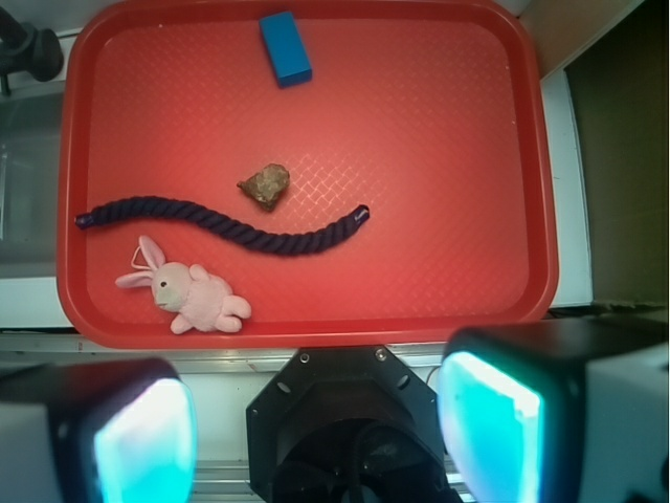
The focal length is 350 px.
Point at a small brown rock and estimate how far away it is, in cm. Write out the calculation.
Pixel: (264, 187)
Endpoints: (252, 200), (282, 166)
Span in the image = √((282 - 252)² + (200 - 166)²) = 45 px
Actual span ≈ 3.6 cm
Depth = focal length · actual span / span in the image = 350 · 3.6 / 45 = 28.0 cm
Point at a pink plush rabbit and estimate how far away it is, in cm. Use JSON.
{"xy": [188, 293], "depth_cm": 26.5}
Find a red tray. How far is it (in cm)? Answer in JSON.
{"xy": [534, 189], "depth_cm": 29.0}
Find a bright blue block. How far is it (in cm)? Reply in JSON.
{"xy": [285, 47], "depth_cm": 29.4}
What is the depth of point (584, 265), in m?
0.29
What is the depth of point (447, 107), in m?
0.30
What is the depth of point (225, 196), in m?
0.29
